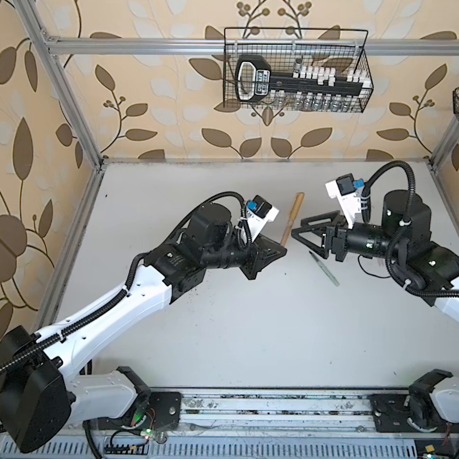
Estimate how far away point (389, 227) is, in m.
0.566
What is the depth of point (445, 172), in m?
1.243
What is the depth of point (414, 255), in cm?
57.2
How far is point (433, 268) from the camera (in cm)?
53.6
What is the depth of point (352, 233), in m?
0.623
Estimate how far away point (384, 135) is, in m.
1.179
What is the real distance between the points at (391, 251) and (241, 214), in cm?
25.6
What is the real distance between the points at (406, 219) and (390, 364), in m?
0.472
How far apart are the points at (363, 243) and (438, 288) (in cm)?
13.6
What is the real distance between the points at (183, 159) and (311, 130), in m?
0.452
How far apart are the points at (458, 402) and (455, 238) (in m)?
0.558
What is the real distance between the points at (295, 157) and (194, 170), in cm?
35.5
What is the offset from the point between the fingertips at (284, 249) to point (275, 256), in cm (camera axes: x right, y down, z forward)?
-1.8, 1.0, -1.7
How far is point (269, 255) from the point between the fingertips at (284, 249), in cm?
3.3
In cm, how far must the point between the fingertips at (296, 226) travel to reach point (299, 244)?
4.9
